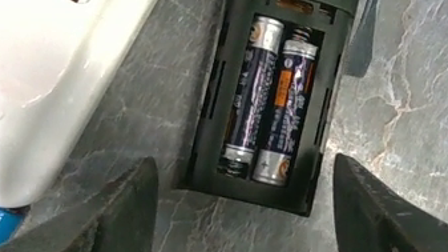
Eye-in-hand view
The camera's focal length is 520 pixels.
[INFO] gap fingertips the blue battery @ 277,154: 1.1 cm
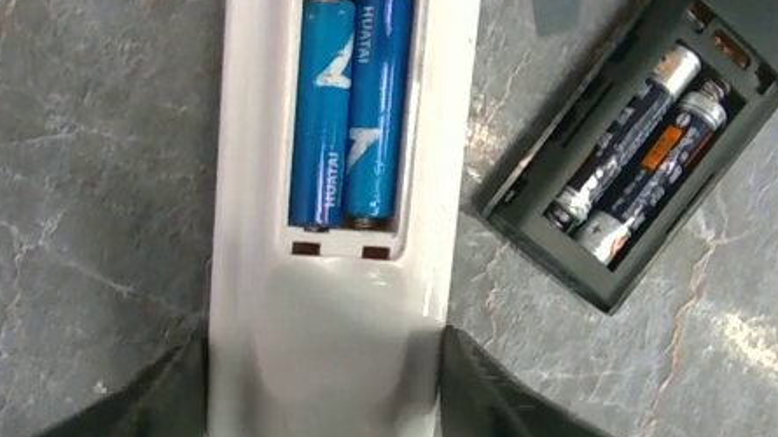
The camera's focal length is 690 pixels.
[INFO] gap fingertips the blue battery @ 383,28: 6.8 cm
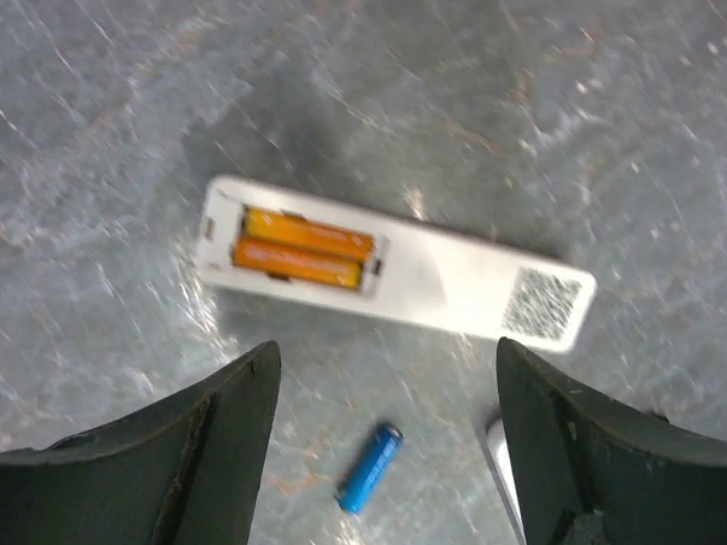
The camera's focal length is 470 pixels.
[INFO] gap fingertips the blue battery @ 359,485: 8.9 cm
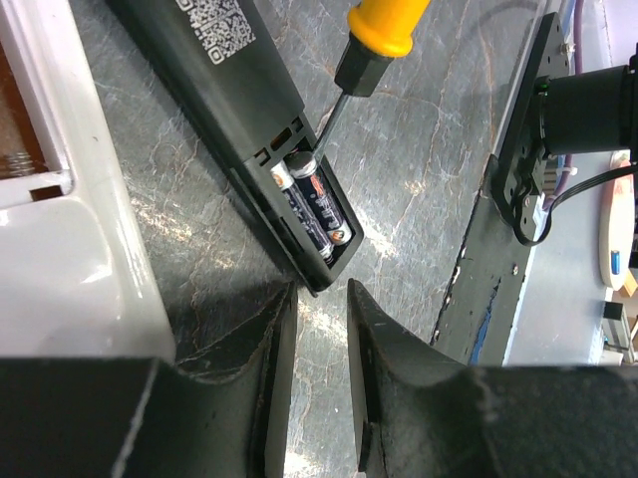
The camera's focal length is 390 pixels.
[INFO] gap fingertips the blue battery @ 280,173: 4.8 cm
